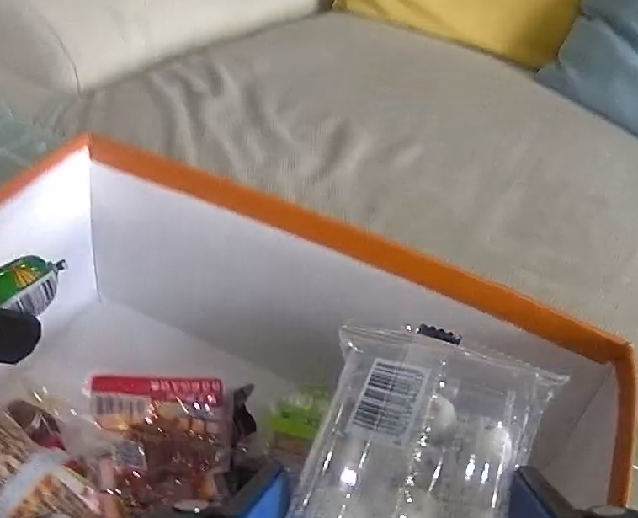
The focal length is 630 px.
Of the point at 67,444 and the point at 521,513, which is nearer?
the point at 521,513

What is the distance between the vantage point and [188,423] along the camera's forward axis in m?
0.27

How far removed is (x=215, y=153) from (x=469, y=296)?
33.4 centimetres

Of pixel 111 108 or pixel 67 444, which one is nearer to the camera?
pixel 67 444

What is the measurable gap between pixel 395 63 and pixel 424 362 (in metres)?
0.66

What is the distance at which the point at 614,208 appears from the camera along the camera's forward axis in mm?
563

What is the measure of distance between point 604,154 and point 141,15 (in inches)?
22.51

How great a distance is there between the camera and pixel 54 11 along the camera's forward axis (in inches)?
25.87

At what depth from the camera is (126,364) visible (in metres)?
0.34

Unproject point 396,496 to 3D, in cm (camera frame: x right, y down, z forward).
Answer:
(1.6, 5.0, 12.7)

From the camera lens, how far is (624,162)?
0.65m

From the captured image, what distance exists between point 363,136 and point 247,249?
12.06 inches

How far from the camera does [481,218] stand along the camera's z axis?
1.681 ft

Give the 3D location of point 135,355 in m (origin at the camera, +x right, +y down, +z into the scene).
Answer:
(-0.106, 0.053, 0.348)

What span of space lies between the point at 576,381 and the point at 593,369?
12 mm

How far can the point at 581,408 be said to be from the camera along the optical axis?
0.907 feet

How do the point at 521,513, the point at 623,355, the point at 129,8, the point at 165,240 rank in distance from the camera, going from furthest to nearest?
the point at 129,8, the point at 165,240, the point at 623,355, the point at 521,513

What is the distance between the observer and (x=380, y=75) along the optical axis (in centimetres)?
71.3

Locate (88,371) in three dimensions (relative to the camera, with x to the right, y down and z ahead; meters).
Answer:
(-0.131, 0.060, 0.335)

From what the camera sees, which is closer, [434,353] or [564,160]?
[434,353]

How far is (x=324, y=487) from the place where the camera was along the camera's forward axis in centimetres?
13.0

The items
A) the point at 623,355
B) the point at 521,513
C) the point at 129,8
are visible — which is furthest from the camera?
the point at 129,8

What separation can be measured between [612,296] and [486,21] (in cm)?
54.2
